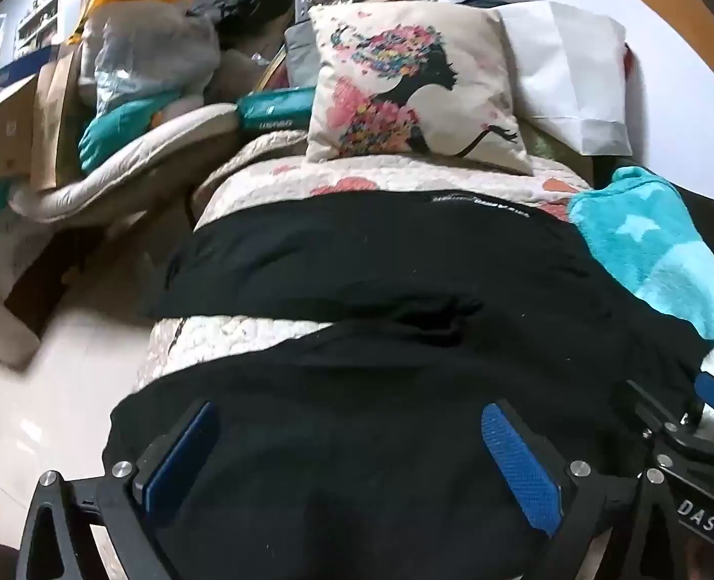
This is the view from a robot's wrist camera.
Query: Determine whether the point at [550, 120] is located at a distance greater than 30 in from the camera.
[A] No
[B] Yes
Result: A
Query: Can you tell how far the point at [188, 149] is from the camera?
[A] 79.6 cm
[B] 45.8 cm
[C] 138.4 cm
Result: B
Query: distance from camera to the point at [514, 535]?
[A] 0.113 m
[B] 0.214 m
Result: A
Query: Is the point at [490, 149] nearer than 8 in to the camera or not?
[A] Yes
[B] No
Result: B
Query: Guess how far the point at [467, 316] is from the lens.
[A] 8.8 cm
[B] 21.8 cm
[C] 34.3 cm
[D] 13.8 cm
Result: B
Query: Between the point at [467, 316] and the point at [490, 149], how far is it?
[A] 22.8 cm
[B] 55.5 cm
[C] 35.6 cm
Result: C
